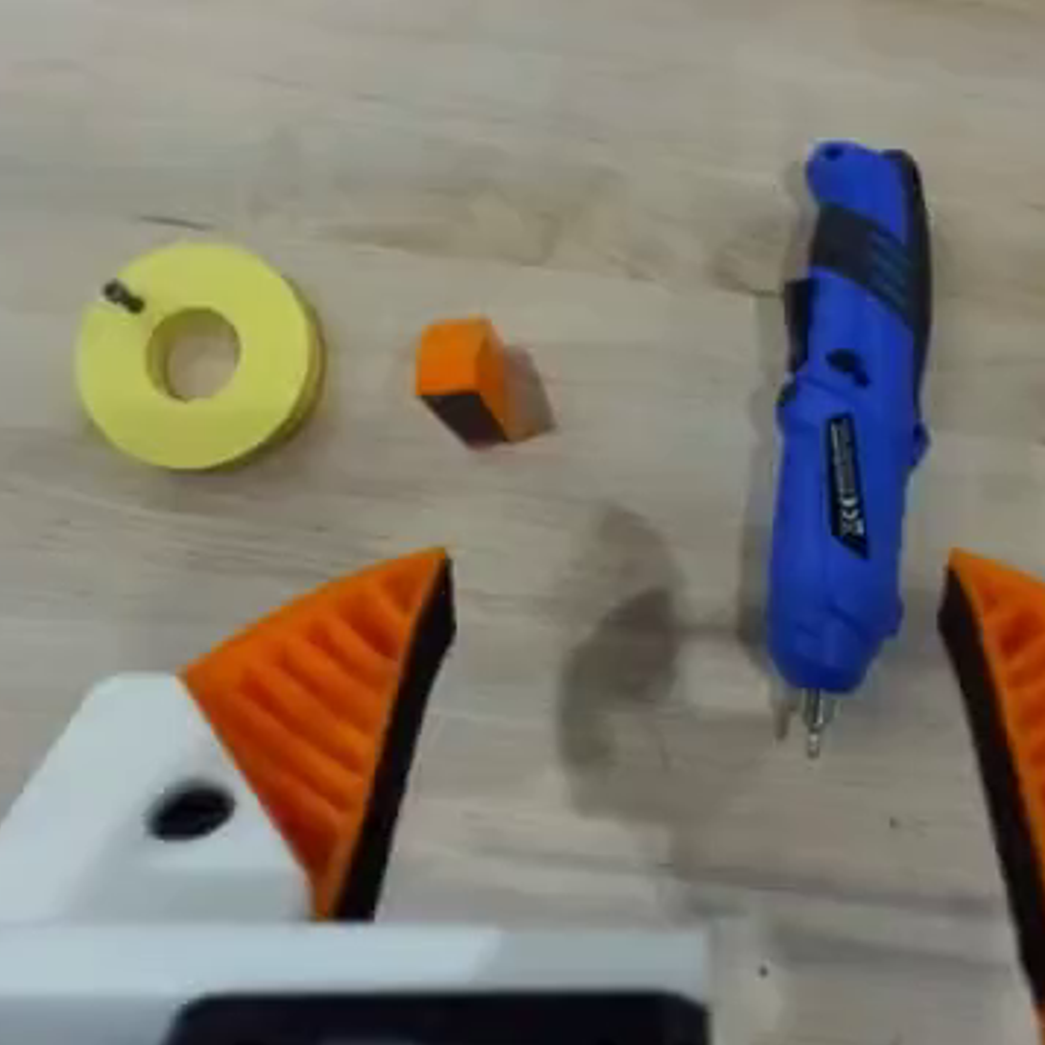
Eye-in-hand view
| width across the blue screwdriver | 2.0 in |
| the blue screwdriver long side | 8.1 in |
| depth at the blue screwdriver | 14.9 in |
